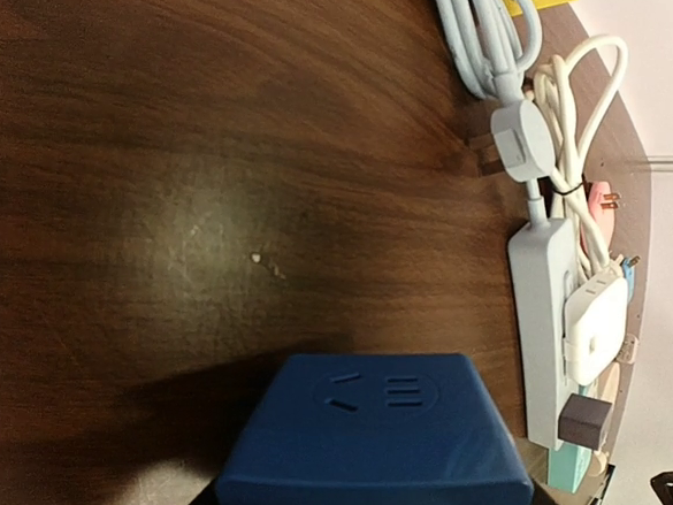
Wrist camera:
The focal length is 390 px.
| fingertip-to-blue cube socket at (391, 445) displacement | 0.1 inches to the right, 1.1 inches up, 0.5 inches back |
